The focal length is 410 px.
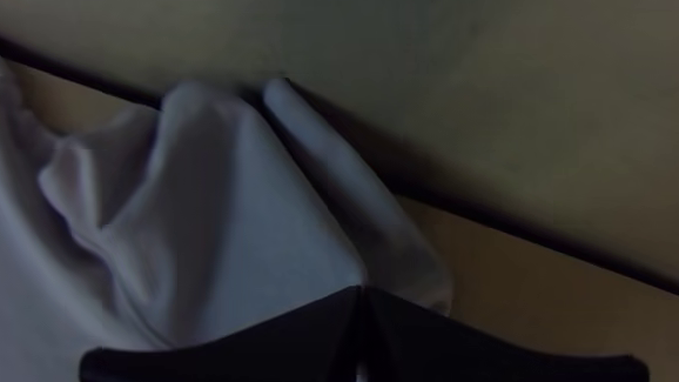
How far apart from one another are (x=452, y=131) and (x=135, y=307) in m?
0.144

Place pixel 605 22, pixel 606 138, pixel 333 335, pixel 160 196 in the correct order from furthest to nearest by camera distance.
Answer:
pixel 160 196
pixel 606 138
pixel 605 22
pixel 333 335

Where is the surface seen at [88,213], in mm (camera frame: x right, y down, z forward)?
(-103, 9, 142)

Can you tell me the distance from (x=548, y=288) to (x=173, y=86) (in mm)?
218

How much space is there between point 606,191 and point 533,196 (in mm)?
36

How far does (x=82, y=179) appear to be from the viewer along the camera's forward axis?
14.3 centimetres

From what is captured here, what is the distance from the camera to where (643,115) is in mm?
109

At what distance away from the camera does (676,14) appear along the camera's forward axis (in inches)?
2.92

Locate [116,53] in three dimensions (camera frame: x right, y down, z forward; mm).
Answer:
(-125, -76, 191)

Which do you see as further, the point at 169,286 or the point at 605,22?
the point at 169,286

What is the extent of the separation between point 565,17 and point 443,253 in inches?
4.51

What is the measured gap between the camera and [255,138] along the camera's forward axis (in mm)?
157

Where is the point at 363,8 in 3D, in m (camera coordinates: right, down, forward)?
(0.007, -0.059, 0.122)

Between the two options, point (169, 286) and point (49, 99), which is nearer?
point (169, 286)

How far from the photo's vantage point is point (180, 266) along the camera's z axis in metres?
0.140

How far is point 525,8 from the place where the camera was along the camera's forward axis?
9.8 cm

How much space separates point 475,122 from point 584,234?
94 millimetres

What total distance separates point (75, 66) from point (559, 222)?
305 millimetres

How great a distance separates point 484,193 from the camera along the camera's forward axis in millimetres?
185

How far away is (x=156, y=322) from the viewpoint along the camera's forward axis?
0.136m

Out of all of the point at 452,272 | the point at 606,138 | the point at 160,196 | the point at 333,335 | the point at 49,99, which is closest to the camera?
the point at 333,335

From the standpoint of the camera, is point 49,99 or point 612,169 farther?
point 49,99

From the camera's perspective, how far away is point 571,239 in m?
0.188
